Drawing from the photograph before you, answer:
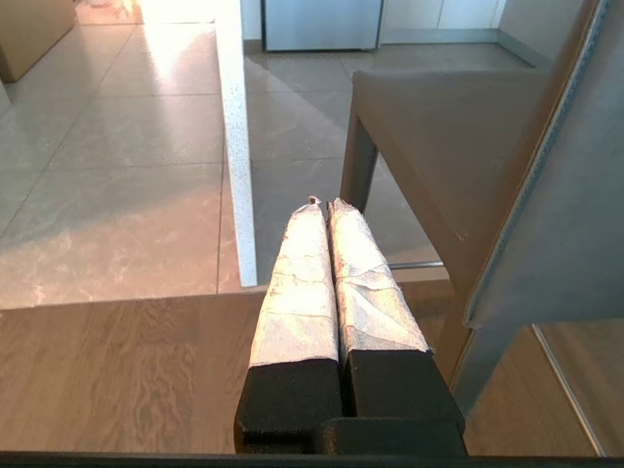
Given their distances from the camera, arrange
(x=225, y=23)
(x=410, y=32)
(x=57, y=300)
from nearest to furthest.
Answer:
(x=225, y=23)
(x=57, y=300)
(x=410, y=32)

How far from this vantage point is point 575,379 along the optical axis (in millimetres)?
898

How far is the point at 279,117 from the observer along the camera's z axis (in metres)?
1.716

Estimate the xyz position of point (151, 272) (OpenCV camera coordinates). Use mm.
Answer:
(-410, 98, 1051)

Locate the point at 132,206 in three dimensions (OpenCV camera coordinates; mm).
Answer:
(-544, -84, 1247)

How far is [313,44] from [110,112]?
3.824 feet

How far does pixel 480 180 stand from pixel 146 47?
2405mm

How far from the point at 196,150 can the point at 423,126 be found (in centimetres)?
117.0

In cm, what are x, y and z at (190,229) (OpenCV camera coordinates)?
(-34.8, -1.2, 118.8)

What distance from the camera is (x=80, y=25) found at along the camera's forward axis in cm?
257.6

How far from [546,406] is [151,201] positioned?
1.138 metres

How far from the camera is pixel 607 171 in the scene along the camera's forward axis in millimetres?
233

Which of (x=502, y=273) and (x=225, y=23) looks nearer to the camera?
(x=502, y=273)

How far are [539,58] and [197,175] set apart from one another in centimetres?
183.7

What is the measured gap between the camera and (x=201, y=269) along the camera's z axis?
1071 mm

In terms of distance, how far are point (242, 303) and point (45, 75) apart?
1750 mm

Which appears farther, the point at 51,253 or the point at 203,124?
the point at 203,124

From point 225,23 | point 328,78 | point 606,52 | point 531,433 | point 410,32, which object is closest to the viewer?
point 606,52

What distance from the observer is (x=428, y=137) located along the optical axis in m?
0.454

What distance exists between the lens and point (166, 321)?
942mm

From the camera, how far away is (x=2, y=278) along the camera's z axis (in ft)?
3.291

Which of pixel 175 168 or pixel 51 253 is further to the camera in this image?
pixel 175 168

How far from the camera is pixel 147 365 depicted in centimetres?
86.0
